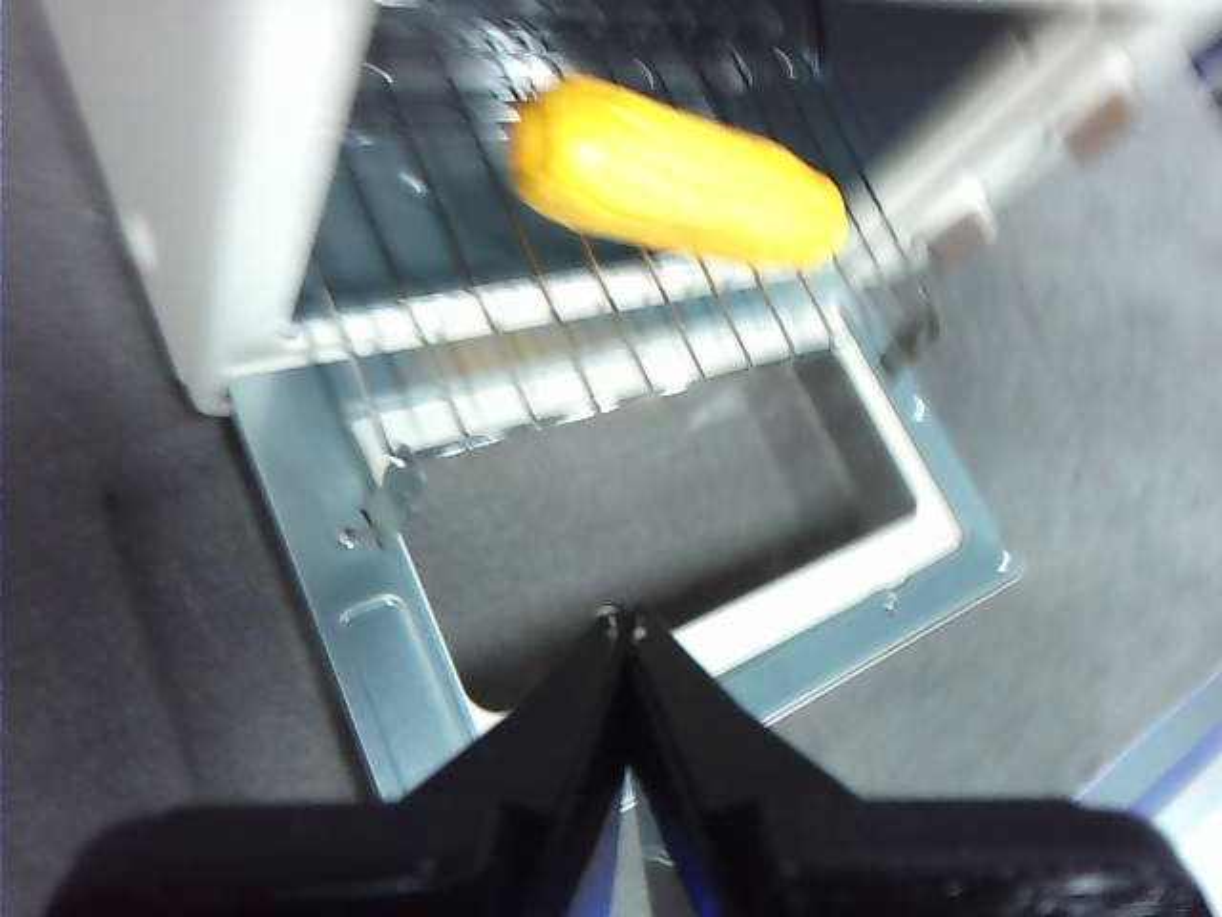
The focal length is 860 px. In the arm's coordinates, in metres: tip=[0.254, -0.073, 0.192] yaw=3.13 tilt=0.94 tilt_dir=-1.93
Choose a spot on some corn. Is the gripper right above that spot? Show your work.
Corn: at (634, 170)
Going straight down, the gripper lands at: (378, 815)
Offset right in the picture ~ 0.030 m
Offset up in the picture ~ 0.168 m
Picture right, in the arm's axes = (cos(yaw), sin(yaw)) = (cos(3.13), sin(3.13)) = (-1.000, 0.012)
Picture up, in the arm's axes = (-sin(yaw), cos(yaw)) = (-0.012, -1.000)
Move = offset right * picture right + offset up * picture up = 0.030 * (-1.000, 0.012) + 0.168 * (-0.012, -1.000) = (-0.032, -0.168) m
Target = tip + move = (0.254, -0.073) + (-0.032, -0.168) = (0.222, -0.241) m
Distance to move = sqrt((-0.032)**2 + (-0.168)**2) = 0.171 m
Lined up (within 0.02 m)? 0.171 >= 0.02, so no
